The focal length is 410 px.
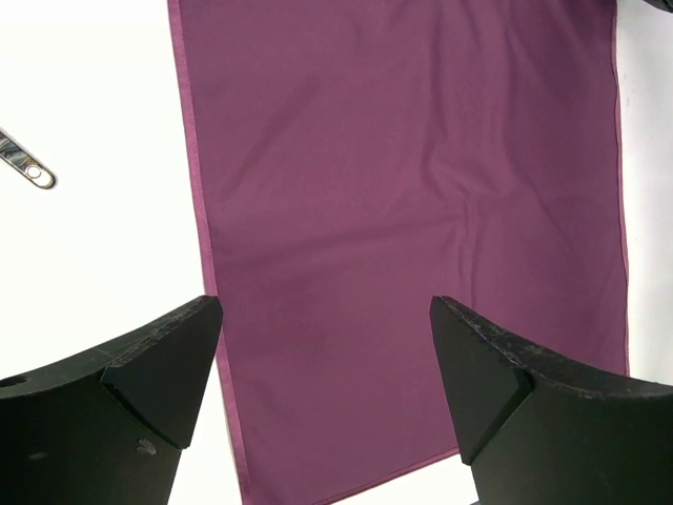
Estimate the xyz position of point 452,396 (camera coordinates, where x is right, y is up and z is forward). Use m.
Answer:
(0.035, -0.042, 0.126)

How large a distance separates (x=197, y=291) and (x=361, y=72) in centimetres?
22.3

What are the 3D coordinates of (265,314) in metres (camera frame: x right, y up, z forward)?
(-0.058, -0.044, 0.326)

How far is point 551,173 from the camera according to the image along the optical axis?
1.441ft

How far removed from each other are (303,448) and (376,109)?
29.3cm

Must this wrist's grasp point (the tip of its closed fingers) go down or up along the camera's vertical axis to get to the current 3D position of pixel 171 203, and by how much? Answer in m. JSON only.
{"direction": "up", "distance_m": 0.056}

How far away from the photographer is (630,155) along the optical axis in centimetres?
49.0

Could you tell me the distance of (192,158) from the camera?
0.974 feet

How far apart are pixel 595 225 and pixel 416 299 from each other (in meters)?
0.256

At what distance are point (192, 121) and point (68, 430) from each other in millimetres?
267

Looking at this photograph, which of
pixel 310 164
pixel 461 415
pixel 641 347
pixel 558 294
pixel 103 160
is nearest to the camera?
pixel 461 415

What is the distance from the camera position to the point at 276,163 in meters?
0.319

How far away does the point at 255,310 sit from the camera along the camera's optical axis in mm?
322

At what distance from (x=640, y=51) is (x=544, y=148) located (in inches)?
7.98

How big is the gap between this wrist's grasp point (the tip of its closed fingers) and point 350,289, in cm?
20.4

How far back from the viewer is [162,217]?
29.3 centimetres

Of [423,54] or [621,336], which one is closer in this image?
[423,54]

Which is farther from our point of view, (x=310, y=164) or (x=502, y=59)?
(x=502, y=59)

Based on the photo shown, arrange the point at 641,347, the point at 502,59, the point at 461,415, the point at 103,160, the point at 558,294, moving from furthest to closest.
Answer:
the point at 641,347, the point at 558,294, the point at 502,59, the point at 103,160, the point at 461,415

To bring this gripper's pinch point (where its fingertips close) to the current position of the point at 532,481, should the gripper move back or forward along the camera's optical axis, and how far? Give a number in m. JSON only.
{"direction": "back", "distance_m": 0.073}

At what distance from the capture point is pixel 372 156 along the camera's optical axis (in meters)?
0.352

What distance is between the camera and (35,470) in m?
0.063

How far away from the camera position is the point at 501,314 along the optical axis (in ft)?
1.382

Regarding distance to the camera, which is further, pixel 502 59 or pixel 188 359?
pixel 502 59

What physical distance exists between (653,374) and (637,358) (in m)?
0.043

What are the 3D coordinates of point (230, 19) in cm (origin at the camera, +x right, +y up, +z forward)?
(-8.0, 17.5, 29.9)

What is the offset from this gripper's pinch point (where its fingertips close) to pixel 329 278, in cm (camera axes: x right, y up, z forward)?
(-0.2, 0.0, 19.5)
